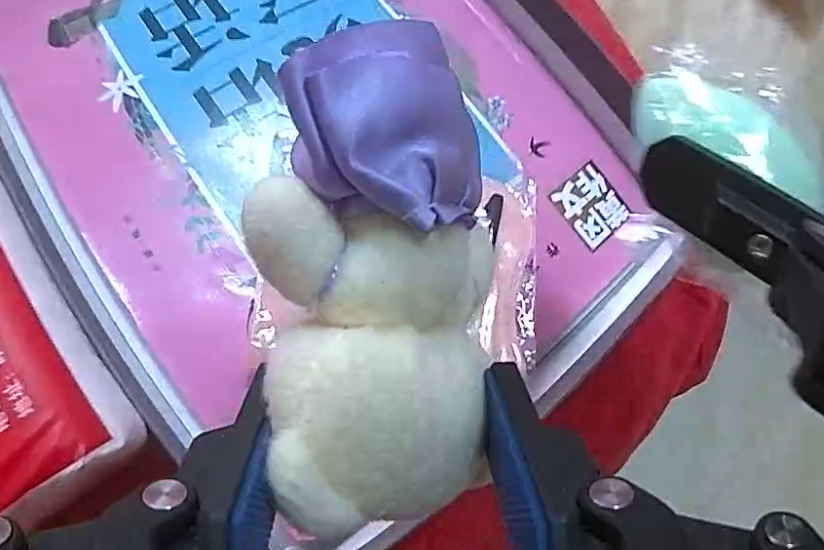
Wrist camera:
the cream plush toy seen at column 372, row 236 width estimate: 0.044 metres
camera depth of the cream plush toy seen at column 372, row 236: 0.109 metres
